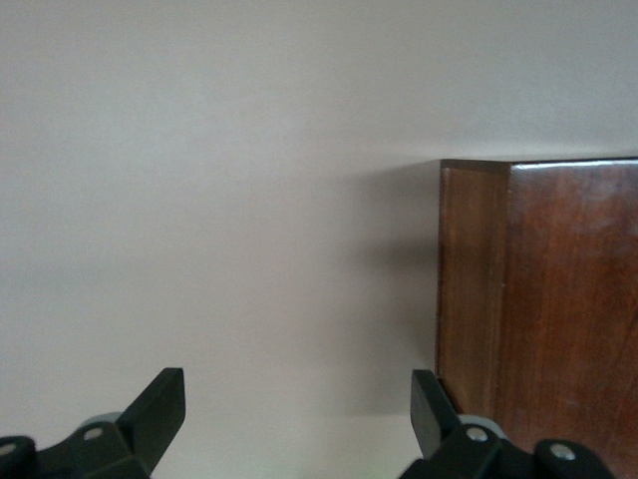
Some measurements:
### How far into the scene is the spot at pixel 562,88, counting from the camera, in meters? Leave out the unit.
0.521

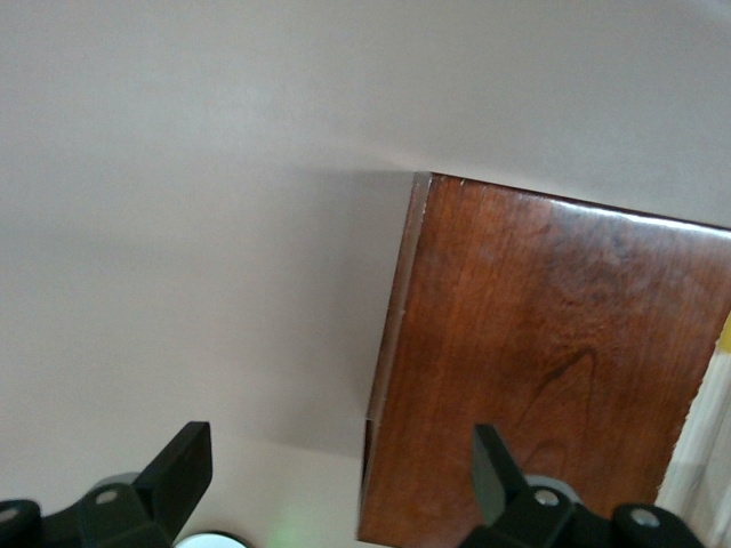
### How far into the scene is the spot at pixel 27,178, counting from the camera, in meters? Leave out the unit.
0.565

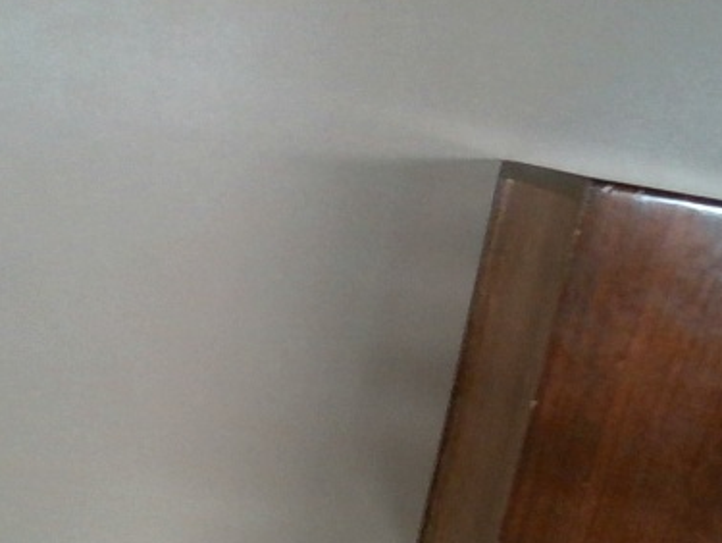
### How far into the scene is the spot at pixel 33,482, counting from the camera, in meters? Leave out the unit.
0.610

